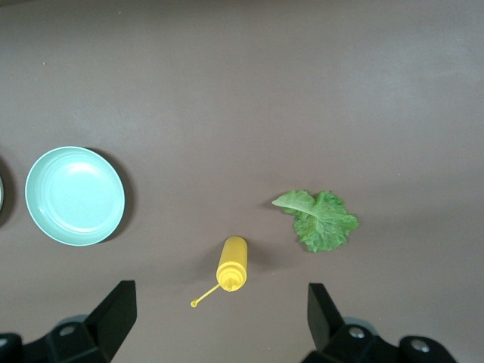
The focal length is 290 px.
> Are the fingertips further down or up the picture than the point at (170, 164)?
In the picture, the fingertips appear further down.
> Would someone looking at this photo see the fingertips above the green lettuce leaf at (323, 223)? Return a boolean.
False.
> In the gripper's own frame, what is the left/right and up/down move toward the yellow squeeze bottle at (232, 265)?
Move the gripper 0.4 centimeters left and 10.1 centimeters down.
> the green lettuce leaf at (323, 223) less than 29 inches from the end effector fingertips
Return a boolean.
true
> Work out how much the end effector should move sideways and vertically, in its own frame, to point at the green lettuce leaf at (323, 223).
To center the green lettuce leaf at (323, 223) on the tool axis, the gripper moves 16.7 centimeters right and 6.4 centimeters down.
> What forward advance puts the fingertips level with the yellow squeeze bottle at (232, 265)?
Close to 28.0 centimeters.
